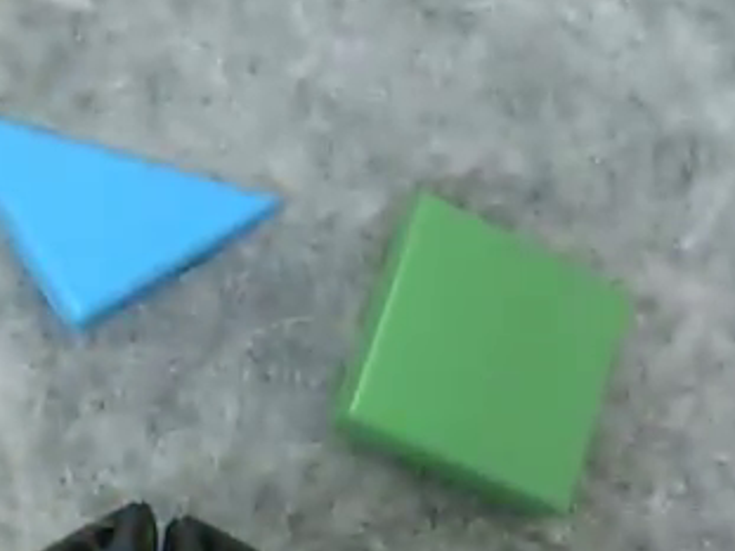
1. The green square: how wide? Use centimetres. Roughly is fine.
About 4 centimeters.
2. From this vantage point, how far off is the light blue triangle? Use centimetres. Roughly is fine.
About 14 centimeters.
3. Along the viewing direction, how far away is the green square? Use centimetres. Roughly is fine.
About 15 centimeters.
